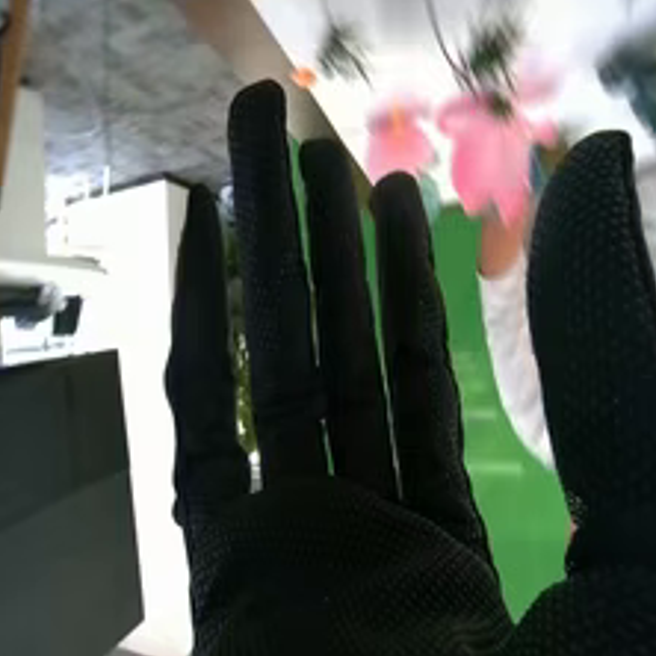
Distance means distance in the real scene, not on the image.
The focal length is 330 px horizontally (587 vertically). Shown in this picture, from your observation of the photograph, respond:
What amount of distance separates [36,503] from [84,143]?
1711 mm

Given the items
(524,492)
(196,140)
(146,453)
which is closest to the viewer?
(524,492)

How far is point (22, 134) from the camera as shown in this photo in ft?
4.836

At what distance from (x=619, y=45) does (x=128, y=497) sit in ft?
2.835

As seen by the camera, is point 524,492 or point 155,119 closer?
point 524,492

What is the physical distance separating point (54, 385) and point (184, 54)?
1076mm

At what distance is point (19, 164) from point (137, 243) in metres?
0.804

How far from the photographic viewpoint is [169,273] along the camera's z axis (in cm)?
225.1

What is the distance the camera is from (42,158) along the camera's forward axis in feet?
5.062

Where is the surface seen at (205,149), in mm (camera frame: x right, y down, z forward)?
(-724, -594, 1969)

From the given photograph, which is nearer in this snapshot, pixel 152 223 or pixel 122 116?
pixel 122 116

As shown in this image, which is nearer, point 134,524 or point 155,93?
point 134,524

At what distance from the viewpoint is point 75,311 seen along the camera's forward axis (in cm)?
229.7

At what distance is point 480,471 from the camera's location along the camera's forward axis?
1298 mm

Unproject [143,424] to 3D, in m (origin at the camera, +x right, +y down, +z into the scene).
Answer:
(-1.288, 0.377, 2.328)

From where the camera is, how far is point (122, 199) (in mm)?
2271

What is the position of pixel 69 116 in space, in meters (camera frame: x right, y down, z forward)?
(-1.301, -0.598, 1.675)

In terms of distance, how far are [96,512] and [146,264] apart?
182.6cm

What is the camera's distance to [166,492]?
2.353m

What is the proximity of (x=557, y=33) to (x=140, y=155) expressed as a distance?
224.0cm

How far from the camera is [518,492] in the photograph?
4.170 ft

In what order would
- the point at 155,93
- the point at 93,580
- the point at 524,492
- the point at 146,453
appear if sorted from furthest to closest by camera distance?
1. the point at 146,453
2. the point at 155,93
3. the point at 524,492
4. the point at 93,580

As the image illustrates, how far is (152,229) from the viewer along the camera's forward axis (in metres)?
2.243
